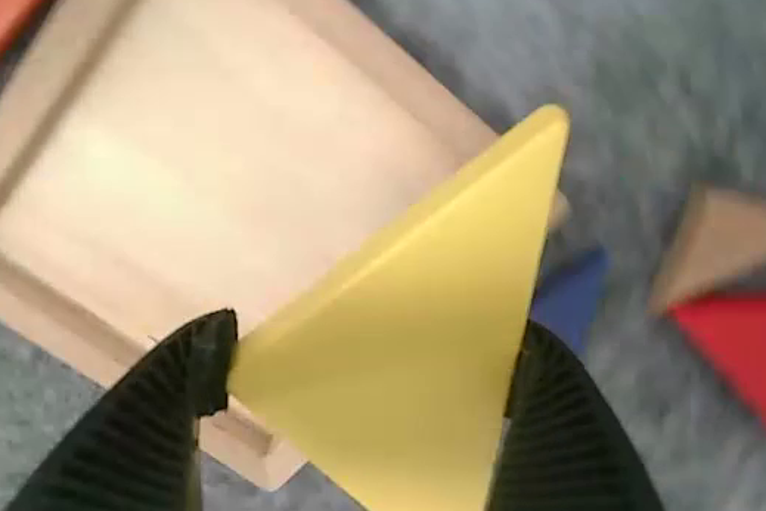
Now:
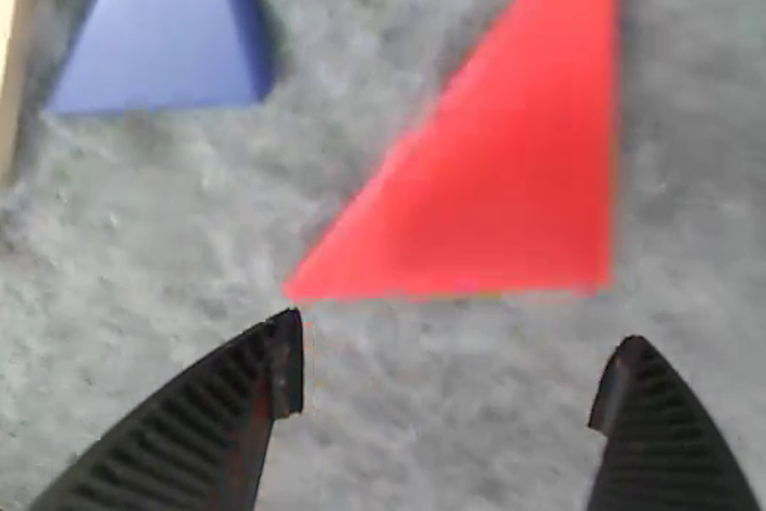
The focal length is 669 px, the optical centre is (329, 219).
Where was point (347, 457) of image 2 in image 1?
out of view
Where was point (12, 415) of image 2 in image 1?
out of view
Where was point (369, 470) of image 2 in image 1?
out of view
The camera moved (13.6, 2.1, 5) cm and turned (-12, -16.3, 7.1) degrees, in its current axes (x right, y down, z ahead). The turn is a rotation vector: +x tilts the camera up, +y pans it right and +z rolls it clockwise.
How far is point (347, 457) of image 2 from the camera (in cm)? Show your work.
Match in image 1: out of view, so can't triangulate
Depth by eye ≈ 19.2 cm
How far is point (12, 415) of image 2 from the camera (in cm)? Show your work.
Match in image 1: out of view, so can't triangulate
Depth by eye ≈ 20.9 cm
